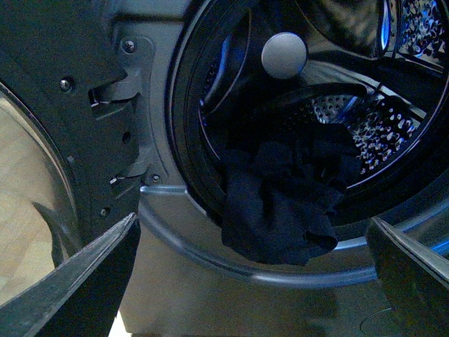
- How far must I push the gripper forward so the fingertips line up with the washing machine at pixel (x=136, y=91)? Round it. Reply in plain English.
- Estimated 0.19 m.
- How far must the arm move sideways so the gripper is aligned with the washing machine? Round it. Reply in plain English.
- Just about 0.09 m left.
